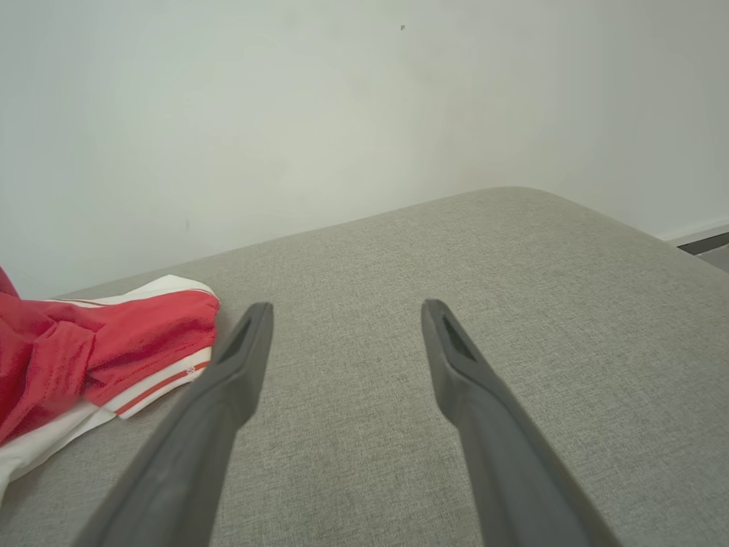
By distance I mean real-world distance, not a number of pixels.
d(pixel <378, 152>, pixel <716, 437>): 21.2 in
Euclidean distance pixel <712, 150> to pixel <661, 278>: 27.1 in
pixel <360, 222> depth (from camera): 18.4 in
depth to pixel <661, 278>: 10.8 in
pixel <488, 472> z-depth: 2.6 in
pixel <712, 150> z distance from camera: 28.5 in
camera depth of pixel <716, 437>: 6.6 in
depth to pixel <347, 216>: 25.2 in
